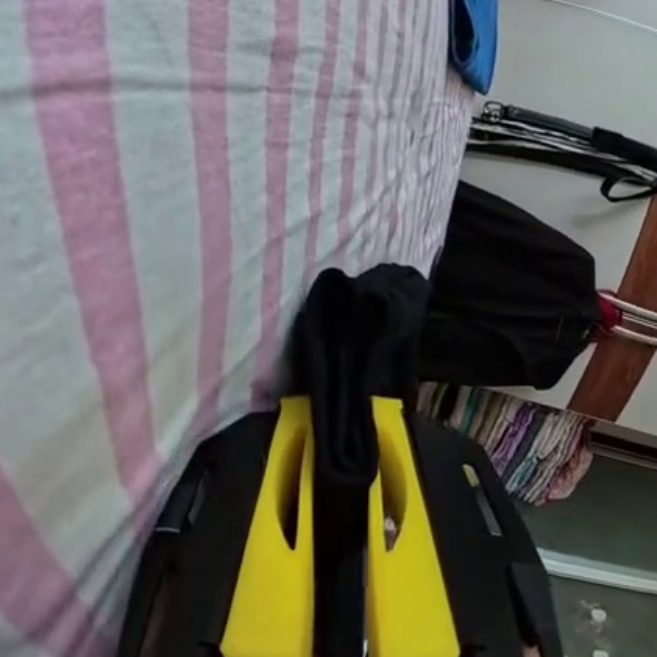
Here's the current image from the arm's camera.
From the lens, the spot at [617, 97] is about 108.0 cm away.
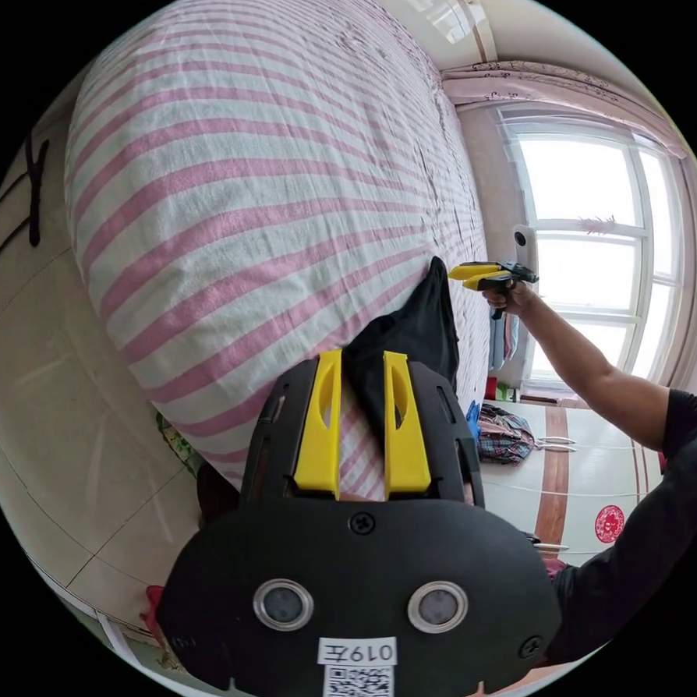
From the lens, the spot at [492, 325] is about 144.8 cm away.
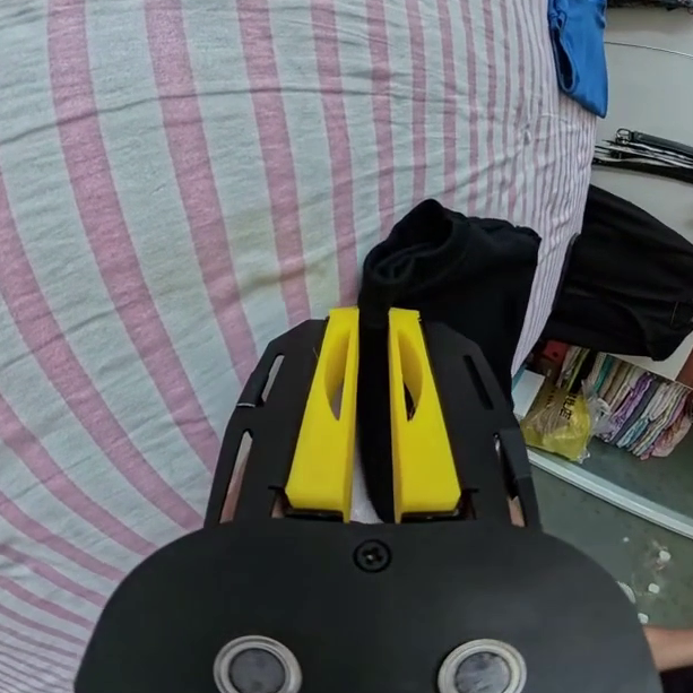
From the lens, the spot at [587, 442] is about 150.9 cm away.
